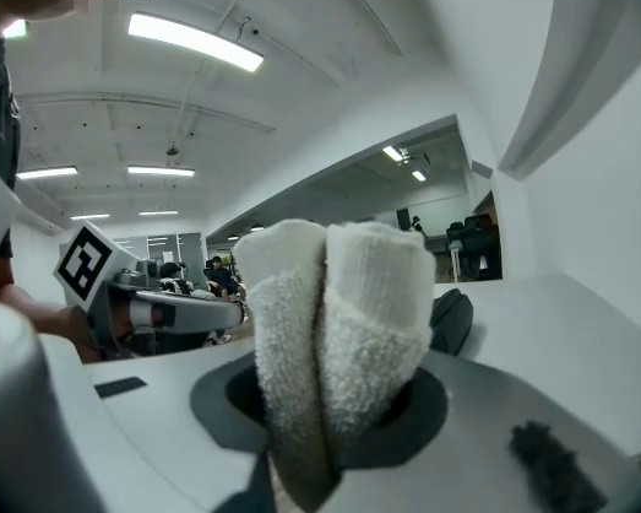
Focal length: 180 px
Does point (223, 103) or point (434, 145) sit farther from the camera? point (434, 145)
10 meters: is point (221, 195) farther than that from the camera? no
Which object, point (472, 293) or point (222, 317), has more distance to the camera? point (472, 293)
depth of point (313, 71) 1.85 meters
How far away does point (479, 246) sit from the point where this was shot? 1.77 meters
